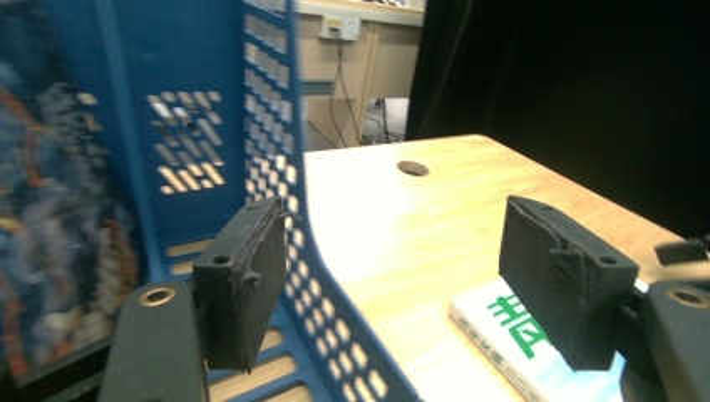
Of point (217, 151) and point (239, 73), point (239, 73) is higher.
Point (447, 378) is 0.0 centimeters above the table.
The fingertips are 16.8 centimeters off the table.
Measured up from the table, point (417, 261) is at 0.0 centimeters.
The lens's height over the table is 23.1 centimeters.
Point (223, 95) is 13.6 centimeters above the table.
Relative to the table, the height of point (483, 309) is 1.9 centimeters.
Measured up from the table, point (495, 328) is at 1.9 centimeters.
